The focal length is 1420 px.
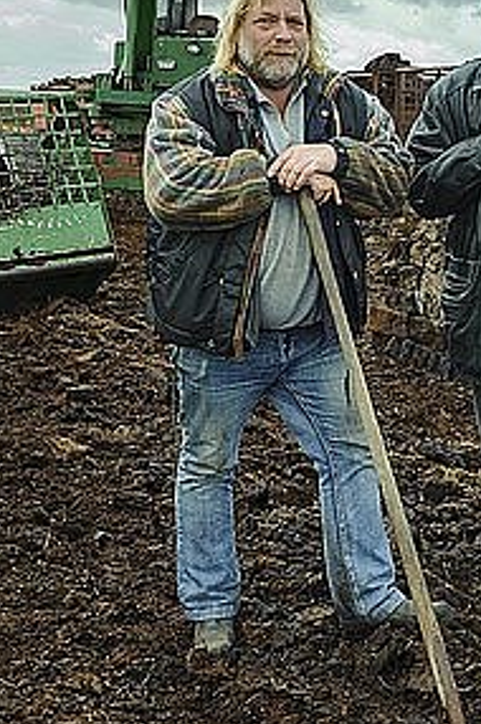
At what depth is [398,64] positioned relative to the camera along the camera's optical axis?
36.3 feet

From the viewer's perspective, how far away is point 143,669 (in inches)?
160

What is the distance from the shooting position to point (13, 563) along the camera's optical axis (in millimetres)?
4814

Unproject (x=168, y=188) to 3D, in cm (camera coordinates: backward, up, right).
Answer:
(-361, 44, -18)

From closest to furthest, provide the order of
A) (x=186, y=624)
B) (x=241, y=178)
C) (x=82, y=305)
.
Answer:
(x=241, y=178) → (x=186, y=624) → (x=82, y=305)

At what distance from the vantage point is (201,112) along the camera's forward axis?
147 inches

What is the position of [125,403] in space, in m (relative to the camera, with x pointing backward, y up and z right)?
(-6.70, -0.20, -0.54)

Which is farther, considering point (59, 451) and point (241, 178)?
point (59, 451)

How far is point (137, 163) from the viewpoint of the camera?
476 inches

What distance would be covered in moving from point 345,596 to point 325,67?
1.51 m

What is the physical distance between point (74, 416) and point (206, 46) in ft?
20.8

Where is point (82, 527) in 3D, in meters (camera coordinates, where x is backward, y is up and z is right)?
(-5.15, -0.60, -0.57)

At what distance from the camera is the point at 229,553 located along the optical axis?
4.06 meters

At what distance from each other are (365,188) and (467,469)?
2514 mm

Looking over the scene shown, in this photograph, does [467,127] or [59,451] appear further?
[59,451]

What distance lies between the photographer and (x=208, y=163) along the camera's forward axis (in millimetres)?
3574

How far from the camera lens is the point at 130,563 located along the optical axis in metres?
4.86

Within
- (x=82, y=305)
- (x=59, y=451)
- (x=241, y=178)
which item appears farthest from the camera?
(x=82, y=305)

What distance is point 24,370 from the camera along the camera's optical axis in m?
6.98

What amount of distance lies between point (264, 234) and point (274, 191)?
0.12m

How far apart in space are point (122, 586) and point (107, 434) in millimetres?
1618

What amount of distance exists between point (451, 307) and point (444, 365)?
3.54 metres
